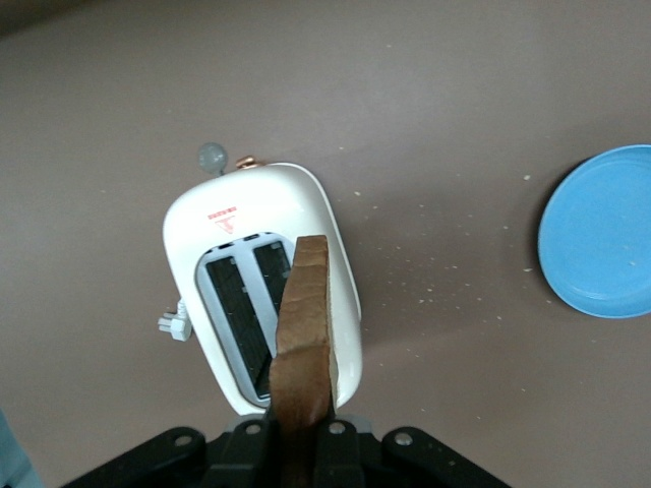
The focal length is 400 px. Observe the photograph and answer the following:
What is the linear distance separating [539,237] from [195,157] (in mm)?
404

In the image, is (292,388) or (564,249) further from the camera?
(564,249)

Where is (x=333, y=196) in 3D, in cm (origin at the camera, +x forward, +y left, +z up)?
(46.3, -0.5, 6.1)

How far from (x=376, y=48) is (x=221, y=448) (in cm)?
42.6

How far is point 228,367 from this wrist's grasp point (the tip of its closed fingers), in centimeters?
18.0

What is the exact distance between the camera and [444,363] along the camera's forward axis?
504 millimetres

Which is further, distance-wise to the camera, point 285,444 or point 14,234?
point 14,234

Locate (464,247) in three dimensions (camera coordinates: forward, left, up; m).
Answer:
(0.471, -0.162, 0.001)

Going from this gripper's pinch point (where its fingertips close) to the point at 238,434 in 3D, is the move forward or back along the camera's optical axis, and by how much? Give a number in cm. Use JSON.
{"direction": "back", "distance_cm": 5.0}

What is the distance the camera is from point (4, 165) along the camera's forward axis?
0.464 meters

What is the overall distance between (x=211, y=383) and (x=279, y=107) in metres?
0.359

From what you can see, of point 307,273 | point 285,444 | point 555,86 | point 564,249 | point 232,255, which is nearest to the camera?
point 285,444

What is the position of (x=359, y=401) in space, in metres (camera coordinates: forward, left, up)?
(0.519, -0.040, -0.201)

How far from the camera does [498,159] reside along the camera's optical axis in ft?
1.472

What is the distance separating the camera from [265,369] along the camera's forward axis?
340 millimetres

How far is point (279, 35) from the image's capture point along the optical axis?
42.7cm

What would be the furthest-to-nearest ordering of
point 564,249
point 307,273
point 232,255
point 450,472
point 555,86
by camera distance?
point 564,249, point 555,86, point 232,255, point 307,273, point 450,472

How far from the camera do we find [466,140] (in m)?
0.445

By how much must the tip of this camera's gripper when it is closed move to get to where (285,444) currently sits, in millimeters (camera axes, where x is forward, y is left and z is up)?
(-41, 3, 1)

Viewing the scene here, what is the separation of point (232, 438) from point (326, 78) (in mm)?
404

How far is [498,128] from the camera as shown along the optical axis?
1.448 ft

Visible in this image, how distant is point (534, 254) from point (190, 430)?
46.0 cm

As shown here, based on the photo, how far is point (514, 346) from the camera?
1.629ft

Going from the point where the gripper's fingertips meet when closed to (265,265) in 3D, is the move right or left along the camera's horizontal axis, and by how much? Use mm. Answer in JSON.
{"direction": "left", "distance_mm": 41}

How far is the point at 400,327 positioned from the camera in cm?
49.5

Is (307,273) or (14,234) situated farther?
(14,234)

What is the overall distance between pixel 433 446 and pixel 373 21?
43.4 cm
